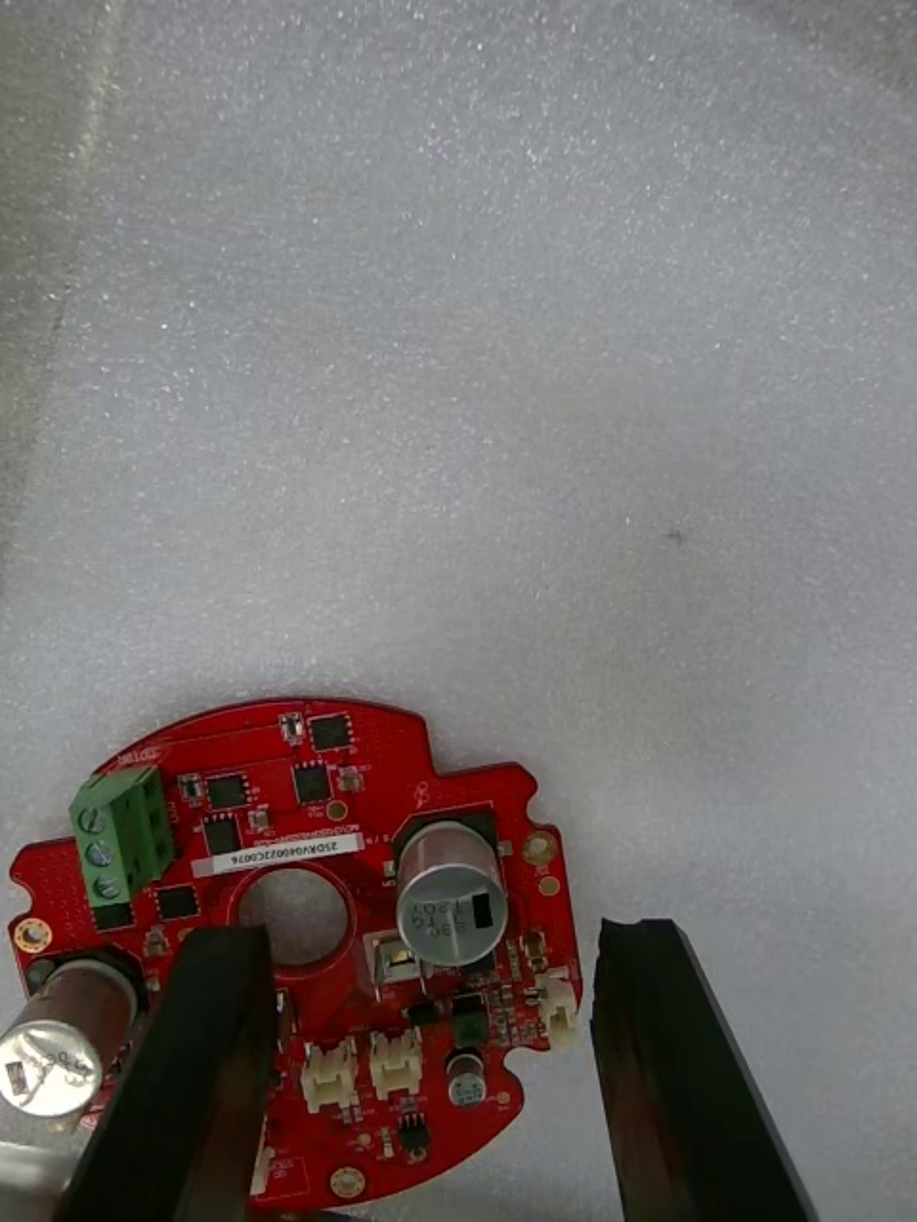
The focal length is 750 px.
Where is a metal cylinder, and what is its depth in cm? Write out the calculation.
Position in the image: (449, 892)
Edges: (452, 821), (452, 965)
Size in the image = 965 − 821 = 144 px
Real size ≈ 2.0 cm
Distance = focal length × real size ÷ size in the image = 750 × 2.0 ÷ 144 = 10.4 cm
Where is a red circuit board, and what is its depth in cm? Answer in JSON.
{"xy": [383, 770], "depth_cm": 12.0}
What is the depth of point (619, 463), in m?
0.11
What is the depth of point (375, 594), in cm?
11.7
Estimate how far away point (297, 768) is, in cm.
11.9
